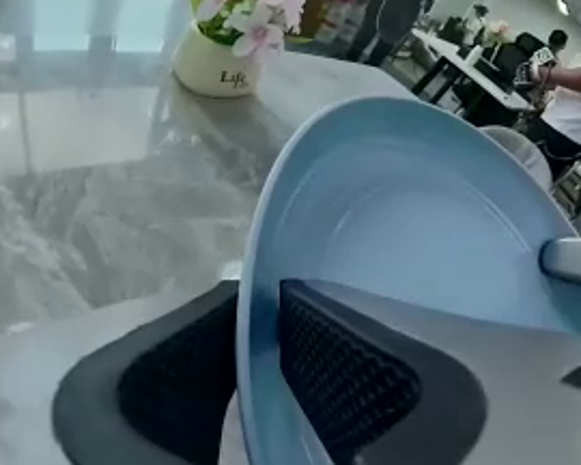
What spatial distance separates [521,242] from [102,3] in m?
2.559

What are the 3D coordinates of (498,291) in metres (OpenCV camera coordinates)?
(0.117, 0.039, 0.179)

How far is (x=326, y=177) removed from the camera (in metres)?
0.147

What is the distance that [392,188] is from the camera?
16.6 centimetres

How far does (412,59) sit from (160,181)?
19.232 feet

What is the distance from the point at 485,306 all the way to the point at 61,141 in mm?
357

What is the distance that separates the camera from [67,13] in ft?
4.624

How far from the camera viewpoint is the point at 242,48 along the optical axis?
0.309 metres

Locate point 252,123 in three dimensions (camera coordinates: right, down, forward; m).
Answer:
(-0.048, -0.140, 0.405)

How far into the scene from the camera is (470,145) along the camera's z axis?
17.1cm

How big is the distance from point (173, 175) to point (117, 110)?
0.108m

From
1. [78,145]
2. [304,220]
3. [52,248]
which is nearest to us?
[304,220]

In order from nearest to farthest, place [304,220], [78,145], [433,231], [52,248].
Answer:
[304,220] → [433,231] → [52,248] → [78,145]

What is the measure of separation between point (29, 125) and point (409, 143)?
13.07 inches

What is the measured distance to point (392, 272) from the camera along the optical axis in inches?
6.50

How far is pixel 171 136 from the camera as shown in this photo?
0.328m

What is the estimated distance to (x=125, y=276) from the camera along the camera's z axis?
0.235 meters

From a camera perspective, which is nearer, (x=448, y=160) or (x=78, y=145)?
(x=448, y=160)

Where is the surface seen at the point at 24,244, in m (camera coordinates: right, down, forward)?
(-0.194, 0.022, 0.205)

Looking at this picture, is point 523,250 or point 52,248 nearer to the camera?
point 523,250

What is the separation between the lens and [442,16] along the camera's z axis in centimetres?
520.5

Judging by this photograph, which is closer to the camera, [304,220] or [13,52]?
[304,220]

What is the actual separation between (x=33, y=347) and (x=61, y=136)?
0.640 ft
